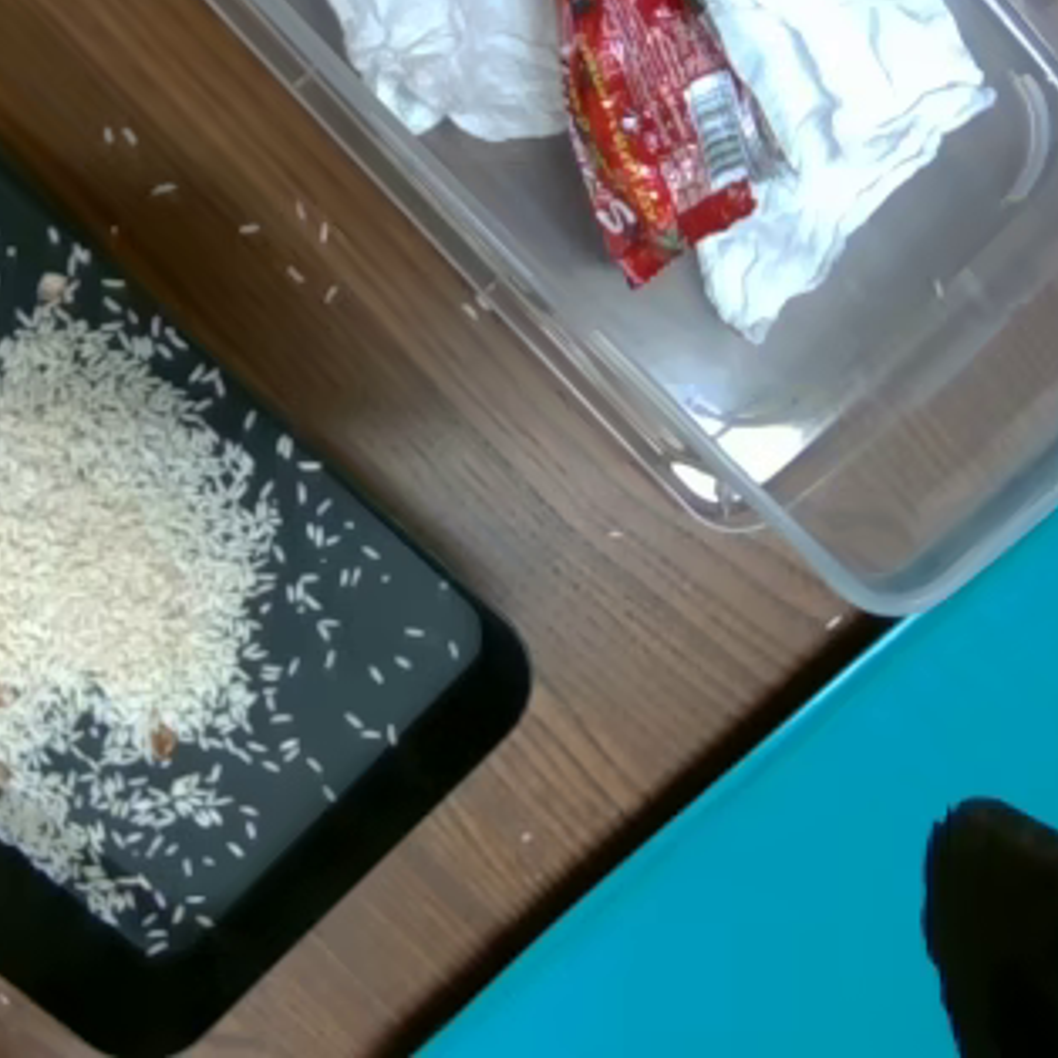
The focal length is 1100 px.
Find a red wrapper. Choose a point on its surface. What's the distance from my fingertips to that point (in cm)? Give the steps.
Where the fingertips would meet: at (400, 842), depth: about 9.5 cm
Red wrapper: at (665, 133), depth: about 32.1 cm
Forward = object depth - fingertip depth = 32.1 - 9.5 = 22.6 cm
Right of the fingertips: about 7.5 cm
Down from the fingertips: about -12.8 cm
Straight-line distance = sqrt(forward^2 + right^2 + down^2) = sqrt(22.6^2 + 7.5^2 + (-12.8)^2) = 27.0 cm
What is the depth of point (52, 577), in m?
0.349
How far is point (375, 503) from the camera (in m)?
0.356
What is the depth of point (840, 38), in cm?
31.7
